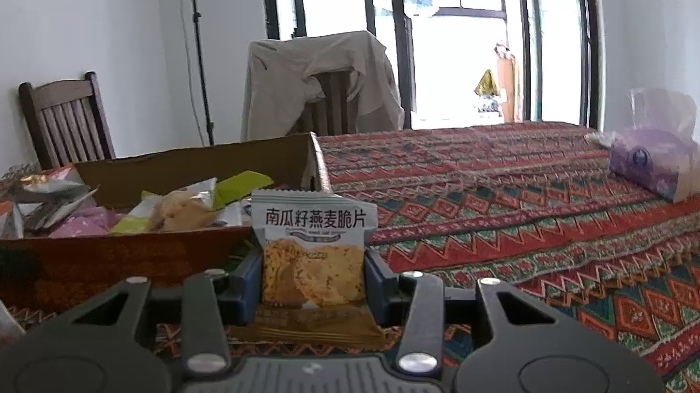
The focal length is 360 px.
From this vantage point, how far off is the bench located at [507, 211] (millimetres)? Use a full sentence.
The range from the camera to the bench located at [507, 211] is 319 millimetres.
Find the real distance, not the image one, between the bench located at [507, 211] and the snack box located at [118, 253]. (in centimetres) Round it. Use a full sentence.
The straight-line distance between the bench located at [507, 211] and the snack box located at [118, 253] is 34 centimetres.
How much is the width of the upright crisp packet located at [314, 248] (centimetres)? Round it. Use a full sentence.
The upright crisp packet located at [314, 248] is roughly 4 centimetres across.
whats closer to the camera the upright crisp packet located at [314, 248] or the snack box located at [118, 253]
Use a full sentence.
Checking the upright crisp packet located at [314, 248] against the snack box located at [118, 253], the one with less depth is the upright crisp packet.
